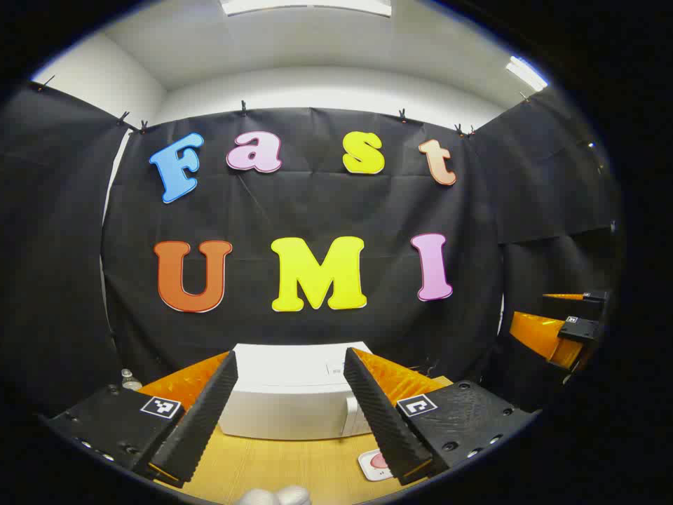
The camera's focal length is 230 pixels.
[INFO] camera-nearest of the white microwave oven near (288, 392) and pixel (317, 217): The white microwave oven near (288, 392).
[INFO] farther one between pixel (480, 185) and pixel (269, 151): Pixel (480, 185).
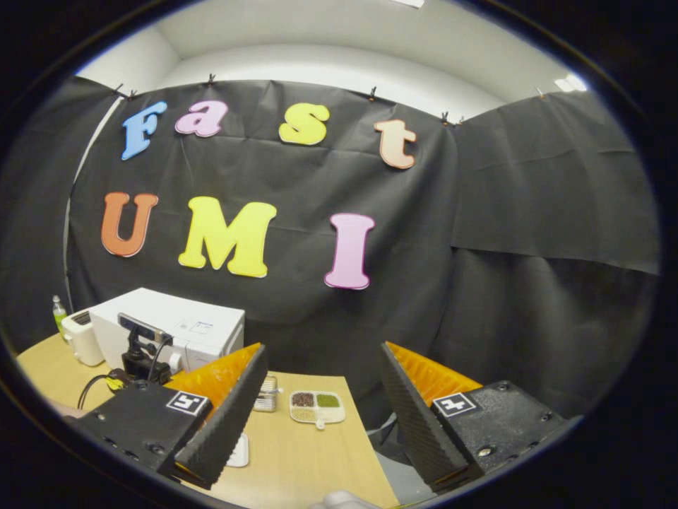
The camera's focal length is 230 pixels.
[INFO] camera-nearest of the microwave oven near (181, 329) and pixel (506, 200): The microwave oven near (181, 329).
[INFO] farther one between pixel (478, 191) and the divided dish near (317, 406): Pixel (478, 191).
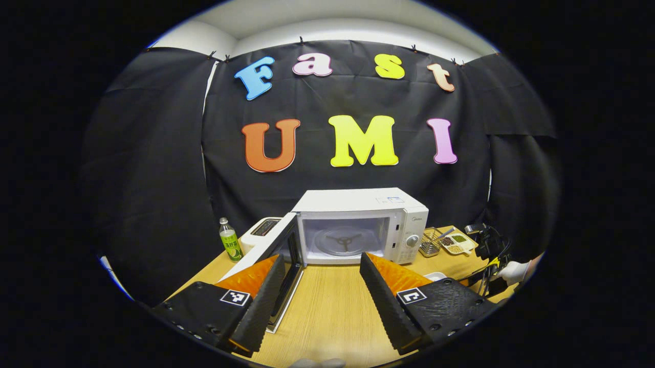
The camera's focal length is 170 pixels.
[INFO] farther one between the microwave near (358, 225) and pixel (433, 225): Pixel (433, 225).
